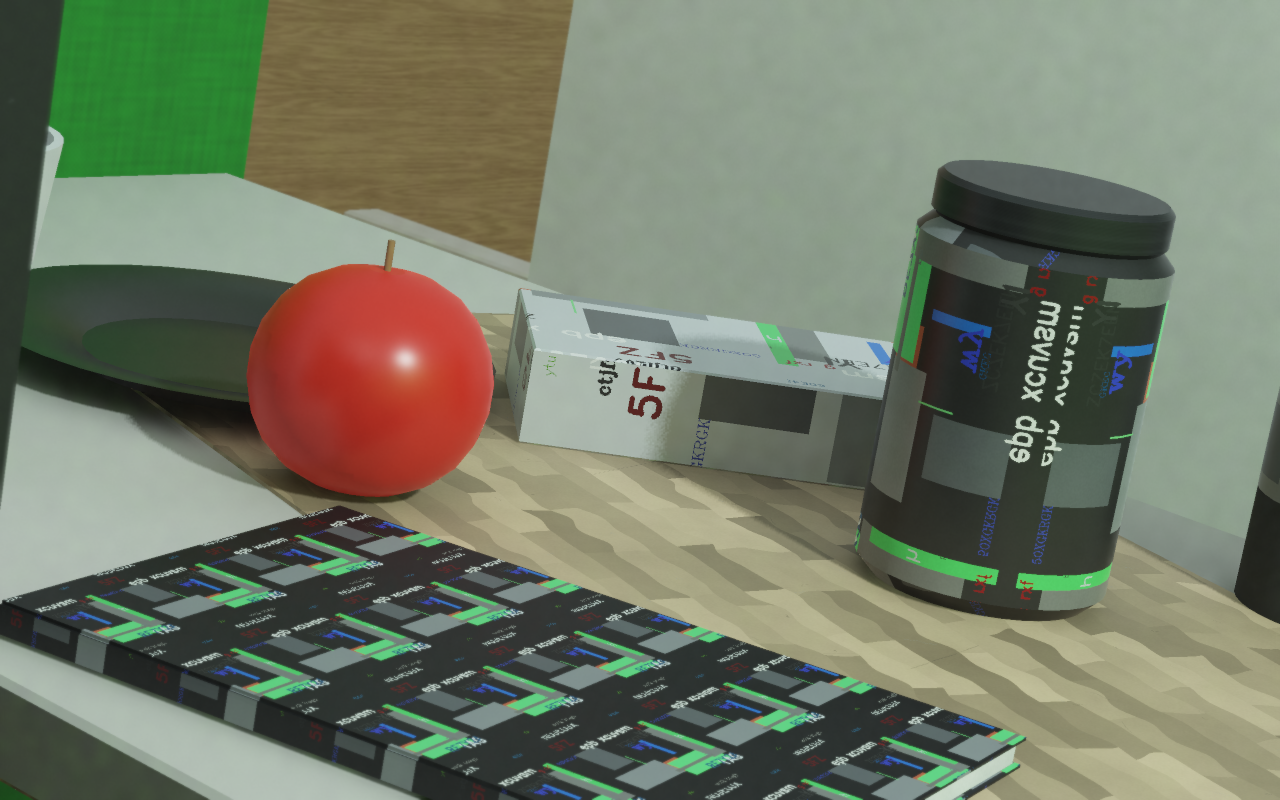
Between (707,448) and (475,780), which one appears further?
(707,448)

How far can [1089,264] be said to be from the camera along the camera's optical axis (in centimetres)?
101.8

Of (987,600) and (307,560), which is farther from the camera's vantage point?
(987,600)

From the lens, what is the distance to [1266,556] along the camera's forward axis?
1.104 meters

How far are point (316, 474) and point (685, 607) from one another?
0.435 feet

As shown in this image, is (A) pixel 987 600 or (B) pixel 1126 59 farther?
(B) pixel 1126 59

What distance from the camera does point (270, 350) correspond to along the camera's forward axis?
1035 millimetres

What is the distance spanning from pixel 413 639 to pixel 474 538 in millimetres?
139

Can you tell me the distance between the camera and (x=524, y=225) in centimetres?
500.0

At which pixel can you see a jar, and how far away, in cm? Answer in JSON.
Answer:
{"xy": [1016, 390], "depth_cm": 102.4}

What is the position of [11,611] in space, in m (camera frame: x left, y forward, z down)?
(0.172, 0.870, 0.058)

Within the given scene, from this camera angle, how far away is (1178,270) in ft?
4.978

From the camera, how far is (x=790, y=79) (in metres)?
1.659

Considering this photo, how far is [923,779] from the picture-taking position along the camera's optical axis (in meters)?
0.858

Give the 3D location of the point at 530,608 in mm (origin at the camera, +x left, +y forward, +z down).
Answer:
(33, 944, 62)

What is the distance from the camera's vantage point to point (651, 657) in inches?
36.18

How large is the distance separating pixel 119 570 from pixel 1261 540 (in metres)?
0.415

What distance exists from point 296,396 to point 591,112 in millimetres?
746
